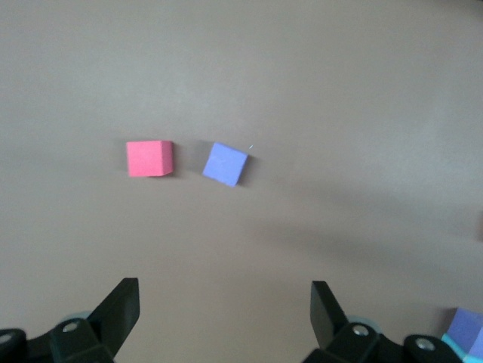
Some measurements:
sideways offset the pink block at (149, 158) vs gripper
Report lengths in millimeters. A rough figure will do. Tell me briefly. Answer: For the pink block at (149, 158): 150 mm left.
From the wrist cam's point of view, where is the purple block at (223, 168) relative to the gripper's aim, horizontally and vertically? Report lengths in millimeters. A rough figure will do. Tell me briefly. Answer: Move 24 mm left and 61 mm up to align with the purple block at (223, 168).
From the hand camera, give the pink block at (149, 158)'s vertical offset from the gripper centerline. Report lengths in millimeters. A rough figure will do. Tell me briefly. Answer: Offset is 77 mm up.
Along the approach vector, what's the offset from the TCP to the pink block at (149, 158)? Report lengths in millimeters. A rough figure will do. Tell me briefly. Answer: About 340 mm along the axis.
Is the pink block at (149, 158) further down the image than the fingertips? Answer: No.
